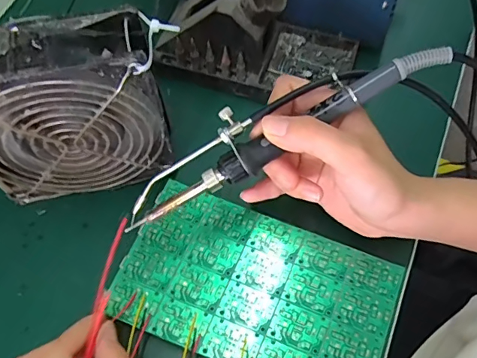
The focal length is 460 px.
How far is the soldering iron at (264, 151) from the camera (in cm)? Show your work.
Opposite edges: (125, 230), (441, 48)
Real size across the line of sight ~ 21.6 cm
Size in the image = sqrt((441 - 125)**2 + (230 - 48)**2) = 365 px
Depth = focal length * real size / size in the image = 460 * 21.6 / 365 = 27.2 cm
